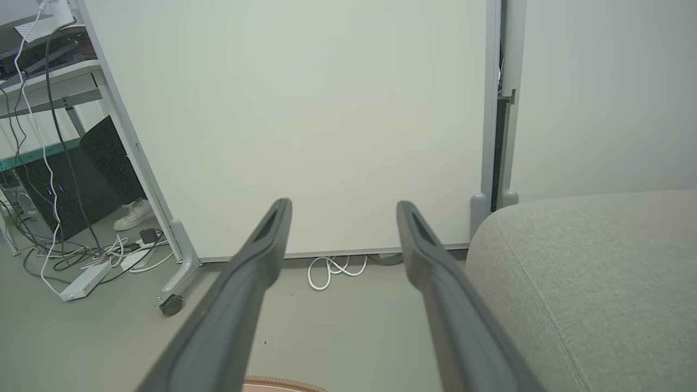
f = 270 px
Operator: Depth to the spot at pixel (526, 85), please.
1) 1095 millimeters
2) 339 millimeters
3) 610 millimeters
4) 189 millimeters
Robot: 3) 610 millimeters
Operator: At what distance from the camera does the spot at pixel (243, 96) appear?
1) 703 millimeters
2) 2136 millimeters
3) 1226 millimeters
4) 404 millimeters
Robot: 1) 703 millimeters
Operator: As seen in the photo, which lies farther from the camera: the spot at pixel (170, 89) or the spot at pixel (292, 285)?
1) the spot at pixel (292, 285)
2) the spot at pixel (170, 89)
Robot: 1) the spot at pixel (292, 285)
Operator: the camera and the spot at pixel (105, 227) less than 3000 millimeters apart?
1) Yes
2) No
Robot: 1) Yes
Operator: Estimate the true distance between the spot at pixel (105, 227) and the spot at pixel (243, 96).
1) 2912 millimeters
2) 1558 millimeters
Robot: 2) 1558 millimeters
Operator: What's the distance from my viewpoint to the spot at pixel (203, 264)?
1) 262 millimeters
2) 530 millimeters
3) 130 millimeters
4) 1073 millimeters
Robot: 4) 1073 millimeters
